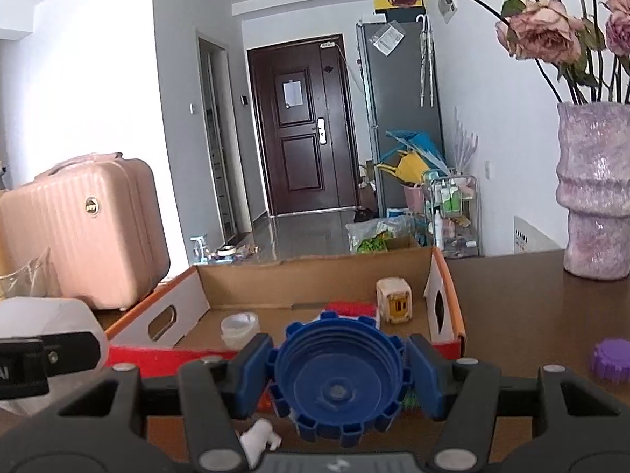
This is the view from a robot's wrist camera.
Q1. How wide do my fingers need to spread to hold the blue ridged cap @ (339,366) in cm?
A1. About 4.2 centimetres.

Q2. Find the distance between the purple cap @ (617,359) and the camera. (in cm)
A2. About 28.2 centimetres.

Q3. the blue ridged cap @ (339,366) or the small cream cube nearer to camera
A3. The blue ridged cap.

